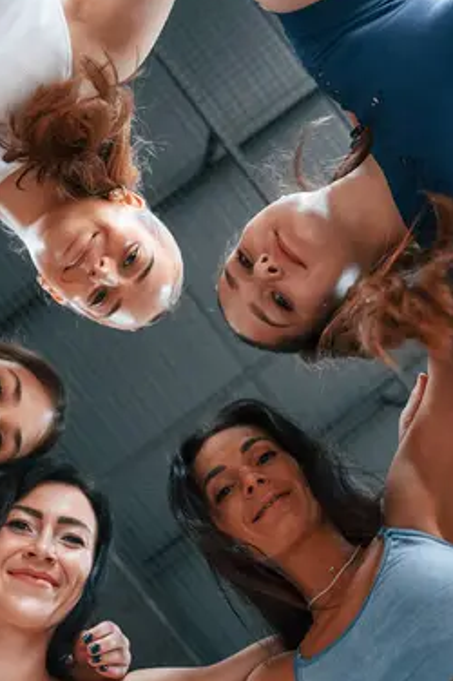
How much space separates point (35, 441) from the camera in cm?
285

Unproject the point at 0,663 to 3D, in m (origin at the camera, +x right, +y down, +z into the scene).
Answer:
(-0.53, 0.76, 2.67)

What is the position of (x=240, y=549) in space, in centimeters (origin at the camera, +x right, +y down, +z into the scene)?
(3, 51, 277)

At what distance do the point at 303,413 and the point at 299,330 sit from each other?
6.15 ft

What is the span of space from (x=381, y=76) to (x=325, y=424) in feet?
7.39

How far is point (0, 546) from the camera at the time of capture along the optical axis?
8.95 feet

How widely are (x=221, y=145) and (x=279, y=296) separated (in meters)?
1.86

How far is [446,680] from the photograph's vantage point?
2.12m

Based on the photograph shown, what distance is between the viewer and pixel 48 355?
438cm

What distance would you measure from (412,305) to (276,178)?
6.58 feet

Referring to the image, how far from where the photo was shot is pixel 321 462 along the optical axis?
9.37ft

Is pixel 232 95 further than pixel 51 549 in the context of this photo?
Yes

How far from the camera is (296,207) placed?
2472 millimetres

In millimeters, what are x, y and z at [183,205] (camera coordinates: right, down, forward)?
(-160, -505, 4359)

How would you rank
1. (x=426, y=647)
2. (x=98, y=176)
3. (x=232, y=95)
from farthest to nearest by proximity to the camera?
1. (x=232, y=95)
2. (x=98, y=176)
3. (x=426, y=647)

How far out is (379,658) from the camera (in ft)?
7.50

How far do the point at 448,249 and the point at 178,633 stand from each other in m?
2.56

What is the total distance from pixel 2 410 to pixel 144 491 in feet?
5.62

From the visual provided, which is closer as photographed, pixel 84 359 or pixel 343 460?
pixel 343 460

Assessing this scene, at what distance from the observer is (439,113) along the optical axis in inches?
90.3

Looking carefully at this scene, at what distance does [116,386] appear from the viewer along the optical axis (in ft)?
14.4

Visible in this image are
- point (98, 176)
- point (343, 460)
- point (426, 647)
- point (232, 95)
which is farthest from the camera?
point (232, 95)
